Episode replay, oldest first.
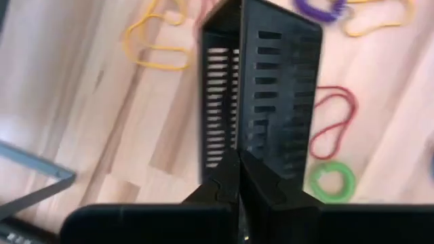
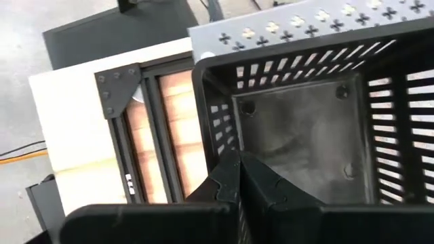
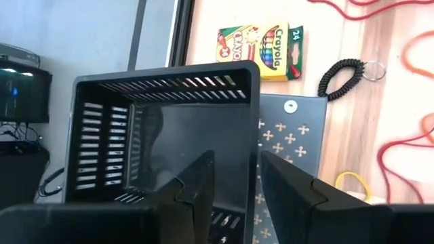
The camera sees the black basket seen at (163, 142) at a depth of 21.0 cm.
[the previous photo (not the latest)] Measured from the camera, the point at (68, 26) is 65.9 cm away.
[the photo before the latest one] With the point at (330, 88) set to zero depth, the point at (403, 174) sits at -3.2 cm.
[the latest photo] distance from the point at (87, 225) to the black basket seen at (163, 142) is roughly 17.8 cm
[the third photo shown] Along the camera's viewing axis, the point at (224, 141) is 18.1 cm out.
